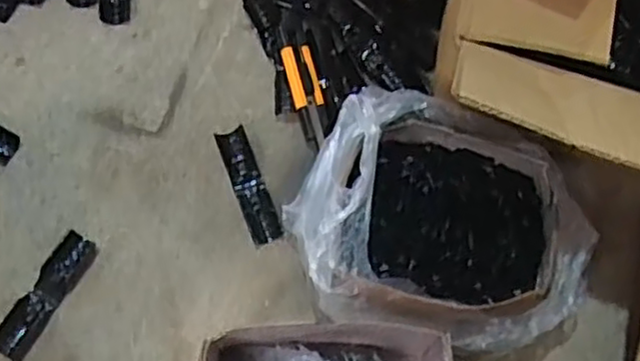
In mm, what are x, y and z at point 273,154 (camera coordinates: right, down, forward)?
(-49, -27, 747)

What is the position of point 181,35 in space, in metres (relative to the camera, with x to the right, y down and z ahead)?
(-0.158, -0.165, 0.807)

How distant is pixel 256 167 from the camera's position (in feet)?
2.425

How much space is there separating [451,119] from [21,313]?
0.447m

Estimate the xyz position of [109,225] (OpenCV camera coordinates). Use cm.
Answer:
(-21.3, 4.5, 71.7)

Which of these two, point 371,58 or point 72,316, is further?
point 371,58

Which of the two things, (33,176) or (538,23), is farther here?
(33,176)

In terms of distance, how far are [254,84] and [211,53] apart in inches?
2.59

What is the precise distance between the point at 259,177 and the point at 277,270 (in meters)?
0.102

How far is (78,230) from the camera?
2.334 ft

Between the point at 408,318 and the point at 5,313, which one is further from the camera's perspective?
the point at 5,313

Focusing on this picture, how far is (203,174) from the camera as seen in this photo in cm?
73.8

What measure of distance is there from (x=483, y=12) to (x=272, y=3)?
262 mm

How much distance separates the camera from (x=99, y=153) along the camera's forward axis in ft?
2.455

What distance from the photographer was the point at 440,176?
0.686 m

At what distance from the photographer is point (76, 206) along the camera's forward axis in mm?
722

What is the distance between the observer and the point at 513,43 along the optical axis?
2.132 feet

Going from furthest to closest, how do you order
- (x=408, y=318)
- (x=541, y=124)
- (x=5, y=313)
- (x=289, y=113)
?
(x=289, y=113)
(x=5, y=313)
(x=408, y=318)
(x=541, y=124)

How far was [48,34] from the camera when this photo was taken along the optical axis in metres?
0.803

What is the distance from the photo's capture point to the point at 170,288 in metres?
0.696

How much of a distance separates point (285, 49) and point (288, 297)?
26.1 cm

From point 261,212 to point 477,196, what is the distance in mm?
212

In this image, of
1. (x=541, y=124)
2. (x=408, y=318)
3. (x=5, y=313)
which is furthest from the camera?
(x=5, y=313)
